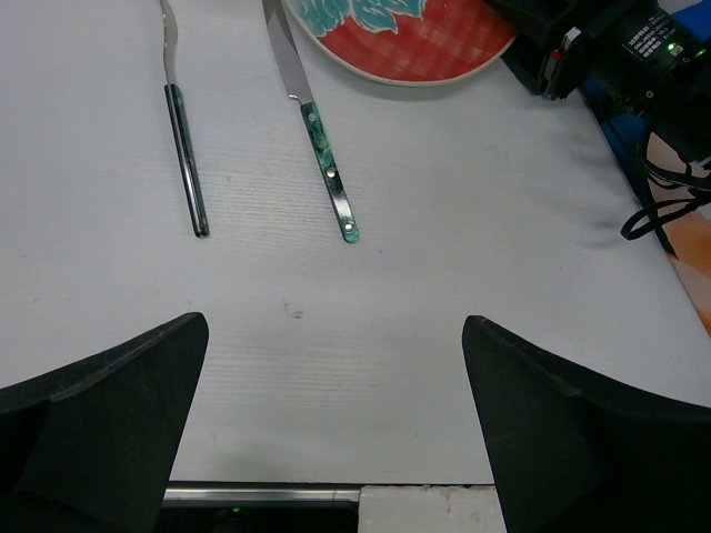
Suppose the robot spins its wrist half a turn around the camera's viewing axis. Would the fork @ (x=183, y=156) then appear left or right of the knife @ (x=323, y=156)?

Right.

If the fork @ (x=183, y=156) were moved halfway toward the knife @ (x=323, y=156), would it then be right of the knife @ (x=323, y=156) in the camera's view?

No.

